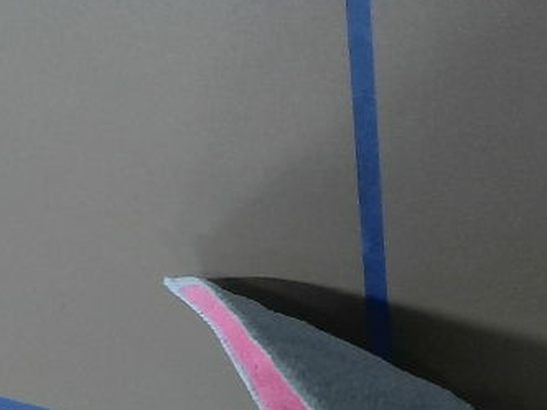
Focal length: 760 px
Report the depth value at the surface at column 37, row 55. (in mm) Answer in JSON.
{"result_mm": 378}
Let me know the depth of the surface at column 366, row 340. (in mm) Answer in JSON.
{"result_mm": 327}
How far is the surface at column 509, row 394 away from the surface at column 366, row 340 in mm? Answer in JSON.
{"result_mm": 64}
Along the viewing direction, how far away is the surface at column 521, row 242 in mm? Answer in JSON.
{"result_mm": 279}
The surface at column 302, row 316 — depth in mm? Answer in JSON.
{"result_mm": 341}
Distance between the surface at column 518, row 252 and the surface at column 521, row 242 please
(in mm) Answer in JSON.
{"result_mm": 4}
